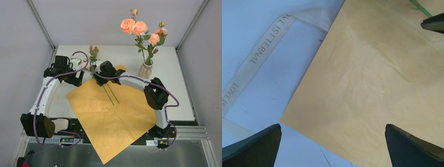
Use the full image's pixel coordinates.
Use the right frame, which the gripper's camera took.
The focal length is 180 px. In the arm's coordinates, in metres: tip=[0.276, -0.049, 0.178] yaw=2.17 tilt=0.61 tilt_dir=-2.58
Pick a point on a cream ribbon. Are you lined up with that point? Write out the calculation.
Cream ribbon: at (257, 57)
Where the gripper would land if it went straight down: (332, 93)
Error right in the picture ~ -0.120 m
Error up in the picture ~ 0.058 m
Picture right, in the arm's axes = (cos(yaw), sin(yaw)) = (cos(2.17), sin(2.17)) = (-0.564, 0.826)
Picture up, in the arm's axes = (-sin(yaw), cos(yaw)) = (-0.826, -0.564)
Move = error right * picture right + error up * picture up = -0.120 * (-0.564, 0.826) + 0.058 * (-0.826, -0.564) = (0.020, -0.132) m
New position = tip + move = (0.276, -0.049) + (0.020, -0.132) = (0.296, -0.181) m
Distance to move = sqrt(0.020**2 + (-0.132)**2) = 0.134 m
Lined up (within 0.02 m)? 0.134 >= 0.02, so no
